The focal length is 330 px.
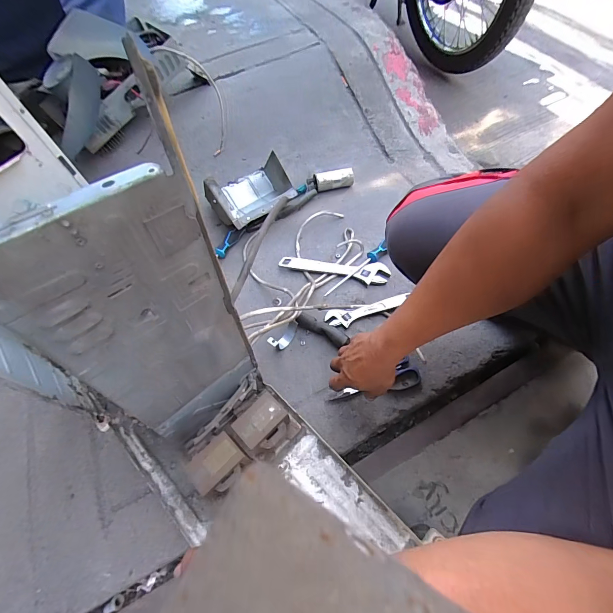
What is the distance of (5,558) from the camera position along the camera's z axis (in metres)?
0.505

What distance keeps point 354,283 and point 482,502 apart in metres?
0.456

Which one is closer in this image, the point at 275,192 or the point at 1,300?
the point at 1,300

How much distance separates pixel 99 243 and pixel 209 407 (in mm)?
332

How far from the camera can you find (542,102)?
1.194m

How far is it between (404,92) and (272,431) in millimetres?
1060

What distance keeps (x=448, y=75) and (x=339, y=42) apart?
44.8cm

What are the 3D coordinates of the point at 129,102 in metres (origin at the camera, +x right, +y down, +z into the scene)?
(-0.449, -0.517, 0.839)

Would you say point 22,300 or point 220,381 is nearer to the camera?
point 22,300

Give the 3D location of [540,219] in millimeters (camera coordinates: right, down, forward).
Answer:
(194, -72, 275)

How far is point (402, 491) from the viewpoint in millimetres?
562

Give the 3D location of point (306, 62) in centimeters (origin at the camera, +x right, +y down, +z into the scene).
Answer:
(0.1, -75.4, 102.2)

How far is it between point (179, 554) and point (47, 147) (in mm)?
617

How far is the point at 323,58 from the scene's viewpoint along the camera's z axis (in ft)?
3.376

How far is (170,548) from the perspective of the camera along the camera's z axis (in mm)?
505

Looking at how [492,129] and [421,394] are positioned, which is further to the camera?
[492,129]

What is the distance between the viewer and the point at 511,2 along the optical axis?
95.4 cm

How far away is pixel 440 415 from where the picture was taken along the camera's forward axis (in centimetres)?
61.3

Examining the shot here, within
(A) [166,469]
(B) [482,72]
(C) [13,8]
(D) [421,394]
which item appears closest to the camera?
(A) [166,469]

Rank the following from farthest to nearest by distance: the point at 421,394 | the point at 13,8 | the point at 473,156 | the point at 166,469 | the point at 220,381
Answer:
the point at 473,156
the point at 13,8
the point at 421,394
the point at 166,469
the point at 220,381

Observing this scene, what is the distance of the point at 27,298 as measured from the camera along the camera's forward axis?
0.237m

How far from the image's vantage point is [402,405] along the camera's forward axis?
599 mm

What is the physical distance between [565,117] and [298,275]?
115.0 cm
